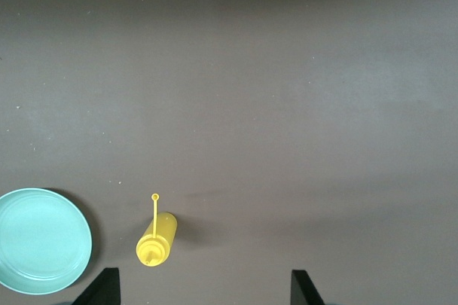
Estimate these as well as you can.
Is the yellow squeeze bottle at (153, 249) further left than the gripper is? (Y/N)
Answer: Y
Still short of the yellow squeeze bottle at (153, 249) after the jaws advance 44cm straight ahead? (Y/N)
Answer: N
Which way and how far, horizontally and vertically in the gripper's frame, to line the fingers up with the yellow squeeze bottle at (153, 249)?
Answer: left 9.1cm / down 7.9cm
